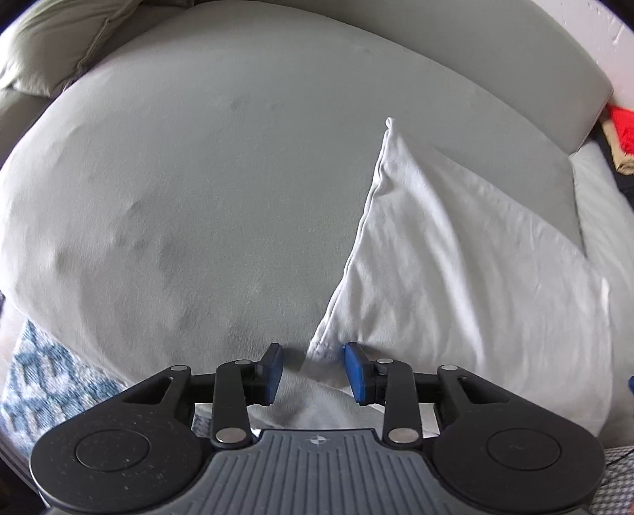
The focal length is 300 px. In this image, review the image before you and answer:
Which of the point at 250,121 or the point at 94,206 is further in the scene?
the point at 250,121

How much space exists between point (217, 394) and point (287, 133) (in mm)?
211

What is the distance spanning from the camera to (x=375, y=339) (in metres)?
0.165

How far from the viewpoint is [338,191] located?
21.1 cm

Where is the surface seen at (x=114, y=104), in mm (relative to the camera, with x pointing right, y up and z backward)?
(-199, 170, -195)

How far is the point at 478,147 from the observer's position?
11.87 inches

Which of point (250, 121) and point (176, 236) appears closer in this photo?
point (176, 236)

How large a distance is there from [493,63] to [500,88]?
0.051 meters

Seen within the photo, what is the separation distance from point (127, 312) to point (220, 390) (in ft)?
0.362

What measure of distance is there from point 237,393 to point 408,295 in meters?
0.132

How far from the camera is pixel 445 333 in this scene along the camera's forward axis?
0.181 metres

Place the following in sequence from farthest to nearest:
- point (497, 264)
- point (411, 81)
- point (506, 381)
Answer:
1. point (411, 81)
2. point (497, 264)
3. point (506, 381)

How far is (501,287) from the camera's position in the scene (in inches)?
8.52

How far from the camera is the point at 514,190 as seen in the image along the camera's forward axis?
29.3cm

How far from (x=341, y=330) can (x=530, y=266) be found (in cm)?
22.1

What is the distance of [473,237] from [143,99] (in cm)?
32.9

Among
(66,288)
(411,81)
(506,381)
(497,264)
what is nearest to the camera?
(66,288)

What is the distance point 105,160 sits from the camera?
0.173 m

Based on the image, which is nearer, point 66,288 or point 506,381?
point 66,288

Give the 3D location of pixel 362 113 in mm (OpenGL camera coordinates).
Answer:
(43, 166, -259)

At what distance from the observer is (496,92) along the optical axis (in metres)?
0.404

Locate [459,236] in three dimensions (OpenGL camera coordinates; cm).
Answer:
(11.3, 3.5, -21.9)

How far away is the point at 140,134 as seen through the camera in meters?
0.189
